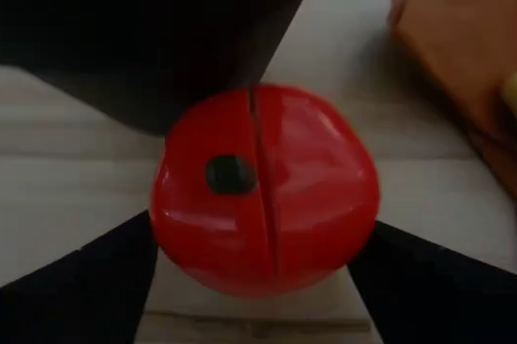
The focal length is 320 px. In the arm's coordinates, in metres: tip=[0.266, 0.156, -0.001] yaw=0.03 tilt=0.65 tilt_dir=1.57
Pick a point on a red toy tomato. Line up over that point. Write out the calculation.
Red toy tomato: pixel (265, 199)
Where the gripper would land: (250, 227)
Error right in the picture ≈ -0.002 m
Error up in the picture ≈ 0.001 m
Picture right, in the arm's axes = (cos(yaw), sin(yaw)) = (cos(0.03), sin(0.03)) = (1.000, 0.030)
Picture up, in the arm's axes = (-sin(yaw), cos(yaw)) = (-0.030, 1.000)
Move = error right × picture right + error up × picture up = -0.002 × (1.000, 0.030) + 0.001 × (-0.030, 1.000) = (-0.002, 0.001) m
Goal = tip + move = (0.266, 0.156) + (-0.002, 0.001) = (0.264, 0.157) m
Distance to move = √((-0.002)² + 0.001²) = 0.002 m
Lined up before moving (within 0.02 m)? 0.002 < 0.02, so yes
